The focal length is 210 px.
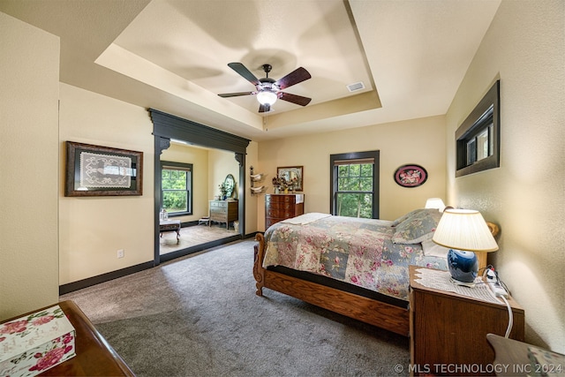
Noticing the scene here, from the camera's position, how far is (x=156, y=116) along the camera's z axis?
344 cm

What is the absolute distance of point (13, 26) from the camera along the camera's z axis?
1.50m

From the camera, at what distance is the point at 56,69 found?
1.65m

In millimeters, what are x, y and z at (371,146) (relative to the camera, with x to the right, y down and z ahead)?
(1794, -857, 4207)

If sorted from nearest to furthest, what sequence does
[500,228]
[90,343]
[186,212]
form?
[90,343], [500,228], [186,212]

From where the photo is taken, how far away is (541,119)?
1.01 m

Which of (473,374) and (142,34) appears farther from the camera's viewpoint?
(142,34)

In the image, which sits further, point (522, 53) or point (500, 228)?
point (500, 228)

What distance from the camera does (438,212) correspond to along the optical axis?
2.14 meters

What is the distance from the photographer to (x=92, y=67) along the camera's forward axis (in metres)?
2.24

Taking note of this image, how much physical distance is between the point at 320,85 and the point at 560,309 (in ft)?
10.3

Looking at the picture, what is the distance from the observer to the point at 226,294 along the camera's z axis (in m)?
2.59

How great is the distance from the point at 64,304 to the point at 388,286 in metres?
2.22

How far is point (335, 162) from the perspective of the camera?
461cm

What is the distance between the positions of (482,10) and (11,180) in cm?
357

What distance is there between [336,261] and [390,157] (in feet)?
9.30

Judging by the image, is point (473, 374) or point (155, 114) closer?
point (473, 374)

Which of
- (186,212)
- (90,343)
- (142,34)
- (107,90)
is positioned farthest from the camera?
(186,212)

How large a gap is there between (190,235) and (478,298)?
18.5ft

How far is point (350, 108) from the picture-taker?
3.55 meters

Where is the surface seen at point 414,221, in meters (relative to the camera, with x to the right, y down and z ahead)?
(1.30, 0.32, 2.05)

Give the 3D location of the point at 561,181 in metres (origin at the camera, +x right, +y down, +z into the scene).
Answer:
(1.19, -0.03, 0.89)

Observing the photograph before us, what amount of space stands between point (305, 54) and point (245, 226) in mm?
4050
